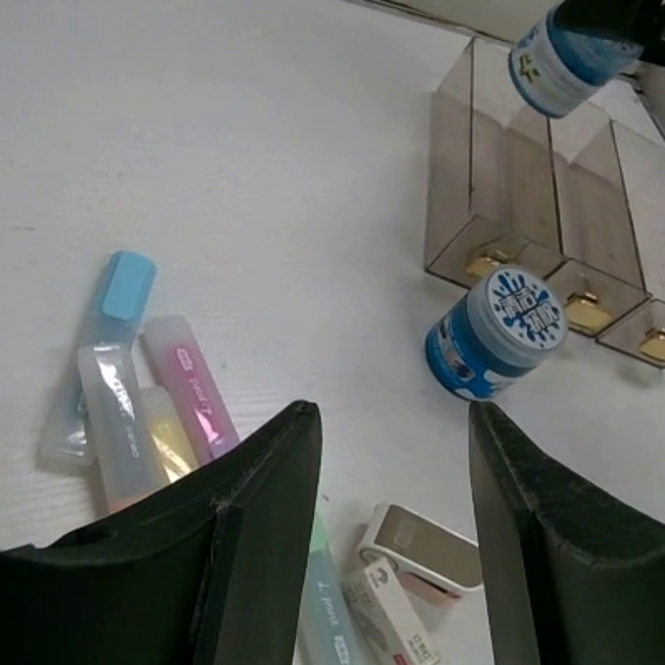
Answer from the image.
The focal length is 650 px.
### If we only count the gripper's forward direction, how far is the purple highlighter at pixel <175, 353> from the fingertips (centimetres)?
12.2cm from the fingertips.

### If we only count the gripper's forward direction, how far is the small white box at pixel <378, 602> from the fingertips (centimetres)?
1.5cm from the fingertips.

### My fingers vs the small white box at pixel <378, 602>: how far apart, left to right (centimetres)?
Around 1.3cm to the left.

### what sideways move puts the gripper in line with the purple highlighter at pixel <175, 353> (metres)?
My estimate is 0.117m to the left.

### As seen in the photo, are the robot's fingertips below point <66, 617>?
No.

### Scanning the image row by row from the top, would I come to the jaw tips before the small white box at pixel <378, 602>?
Yes.

